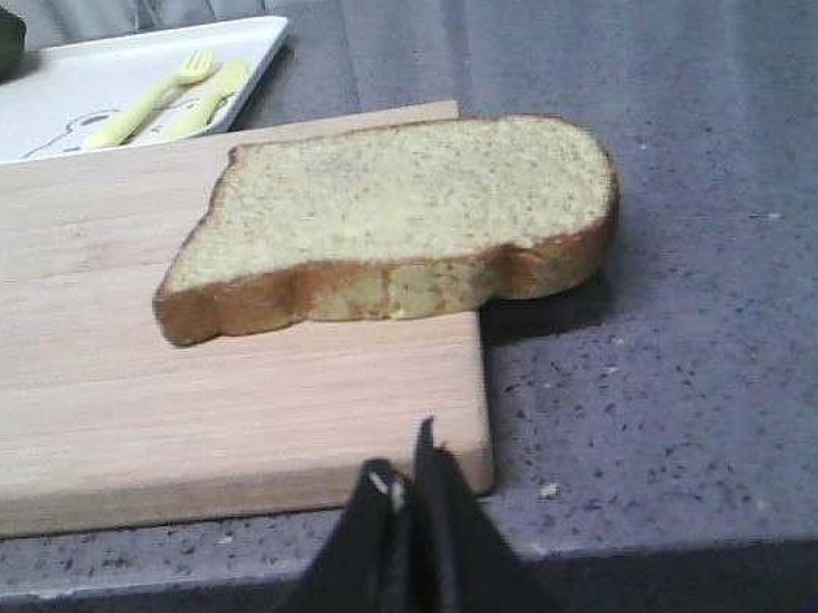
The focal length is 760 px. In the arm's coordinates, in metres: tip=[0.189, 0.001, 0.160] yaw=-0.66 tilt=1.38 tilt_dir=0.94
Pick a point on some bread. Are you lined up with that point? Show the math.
Bread: at (433, 218)
Going straight down, the gripper lands: below the picture
Offset right in the picture ~ 0.005 m
Offset up in the picture ~ 0.138 m
Picture right, in the arm's axes = (cos(yaw), sin(yaw)) = (cos(-0.66), sin(-0.66)) = (0.790, -0.613)
Picture up, in the arm's axes = (-sin(yaw), cos(yaw)) = (0.613, 0.790)
Move = offset right * picture right + offset up * picture up = 0.005 * (0.790, -0.613) + 0.138 * (0.613, 0.790) = (0.089, 0.106) m
New position = tip + move = (0.189, 0.001) + (0.089, 0.106) = (0.278, 0.107) m
Length of the move = sqrt(0.089**2 + 0.106**2) = 0.138 m
Lined up (within 0.02 m)? 0.138 >= 0.02, so no
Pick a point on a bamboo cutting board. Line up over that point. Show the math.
Bamboo cutting board: at (56, 416)
Going straight down, the gripper lands: below the picture
Offset right in the picture ~ -0.105 m
Offset up in the picture ~ 0.083 m
Picture right, in the arm's axes = (cos(yaw), sin(yaw)) = (cos(-0.66), sin(-0.66)) = (0.790, -0.613)
Picture up, in the arm's axes = (-sin(yaw), cos(yaw)) = (0.613, 0.790)
Move = offset right * picture right + offset up * picture up = -0.105 * (0.790, -0.613) + 0.083 * (0.613, 0.790) = (-0.032, 0.130) m
New position = tip + move = (0.189, 0.001) + (-0.032, 0.130) = (0.157, 0.131) m
Length of the move = sqrt((-0.032)**2 + 0.130**2) = 0.134 m
Already lined up (within 0.02 m)? 0.134 >= 0.02, so no
